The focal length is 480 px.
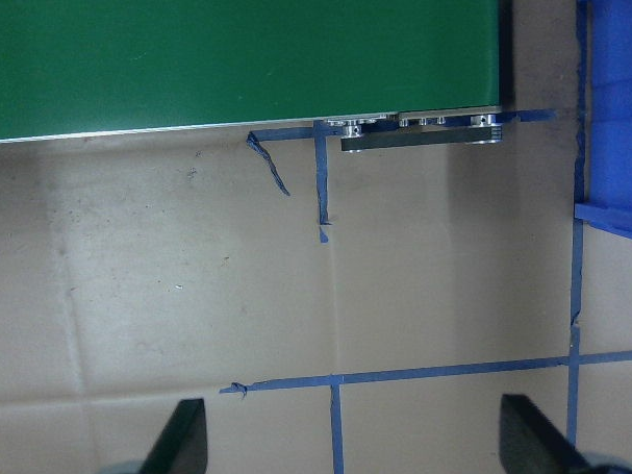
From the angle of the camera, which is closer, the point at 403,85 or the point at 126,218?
the point at 403,85

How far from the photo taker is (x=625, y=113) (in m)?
0.39

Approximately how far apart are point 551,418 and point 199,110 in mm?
454

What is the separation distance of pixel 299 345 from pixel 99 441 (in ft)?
0.74

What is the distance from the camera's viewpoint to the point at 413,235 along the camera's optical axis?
45.9 centimetres

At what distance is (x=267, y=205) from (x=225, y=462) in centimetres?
26.7

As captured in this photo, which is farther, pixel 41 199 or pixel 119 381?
pixel 119 381

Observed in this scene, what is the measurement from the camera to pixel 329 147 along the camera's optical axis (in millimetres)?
441

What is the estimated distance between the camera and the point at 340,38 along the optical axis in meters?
0.36

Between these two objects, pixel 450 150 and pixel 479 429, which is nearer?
pixel 450 150

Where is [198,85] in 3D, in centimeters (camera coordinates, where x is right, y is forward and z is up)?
(-8.8, 36.3, 11.4)

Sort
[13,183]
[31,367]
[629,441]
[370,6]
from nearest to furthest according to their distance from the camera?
[370,6], [13,183], [31,367], [629,441]

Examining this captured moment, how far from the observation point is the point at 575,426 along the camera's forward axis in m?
0.50

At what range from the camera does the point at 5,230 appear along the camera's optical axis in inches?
17.59

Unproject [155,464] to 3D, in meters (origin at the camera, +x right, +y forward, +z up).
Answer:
(-0.037, 0.112, -0.052)

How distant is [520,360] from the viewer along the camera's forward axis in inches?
19.11

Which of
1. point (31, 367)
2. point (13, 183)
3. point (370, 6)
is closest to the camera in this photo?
point (370, 6)

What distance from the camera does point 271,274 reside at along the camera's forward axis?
1.515 feet

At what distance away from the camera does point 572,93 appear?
43.8 centimetres

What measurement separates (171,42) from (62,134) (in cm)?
10.8

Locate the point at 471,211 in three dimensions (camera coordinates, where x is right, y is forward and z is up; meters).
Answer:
(0.146, 0.456, 0.024)

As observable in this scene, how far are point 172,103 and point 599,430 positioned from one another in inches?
20.52

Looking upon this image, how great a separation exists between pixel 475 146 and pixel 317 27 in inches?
7.23
